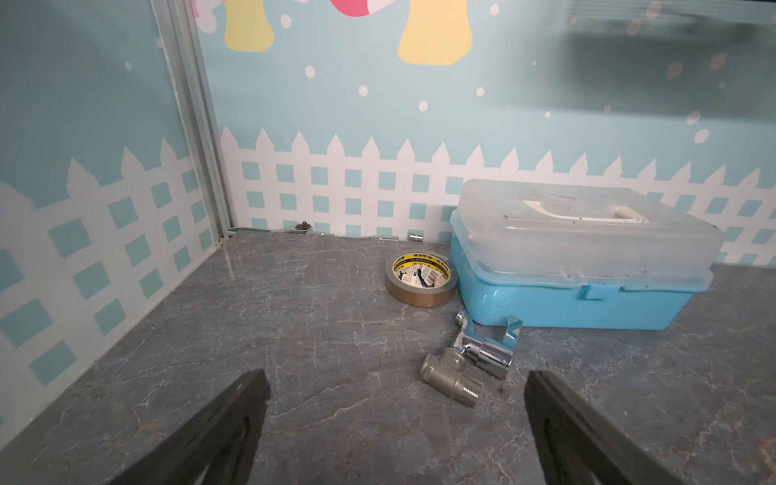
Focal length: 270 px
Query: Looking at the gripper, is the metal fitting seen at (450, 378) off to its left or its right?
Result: right
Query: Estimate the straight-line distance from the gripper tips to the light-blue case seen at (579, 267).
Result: about 26.8 cm
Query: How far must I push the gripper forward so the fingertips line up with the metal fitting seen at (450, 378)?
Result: about 9.7 cm
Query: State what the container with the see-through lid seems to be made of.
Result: Plastic.
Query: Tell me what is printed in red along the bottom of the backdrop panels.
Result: It's a white picket fence, not red.
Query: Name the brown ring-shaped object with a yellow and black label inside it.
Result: A roll of tape.
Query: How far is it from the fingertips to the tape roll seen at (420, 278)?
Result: about 27.8 cm
